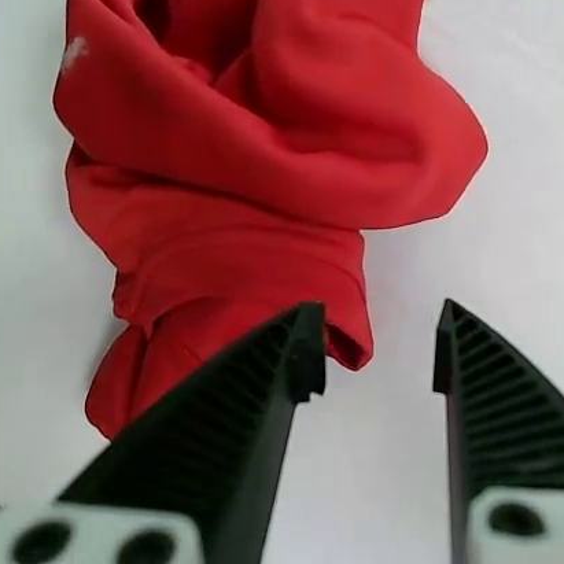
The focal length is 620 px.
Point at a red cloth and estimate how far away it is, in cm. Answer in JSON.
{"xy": [255, 114], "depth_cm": 20.3}
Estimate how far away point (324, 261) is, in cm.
20.7
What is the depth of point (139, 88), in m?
0.198
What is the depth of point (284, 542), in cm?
26.9
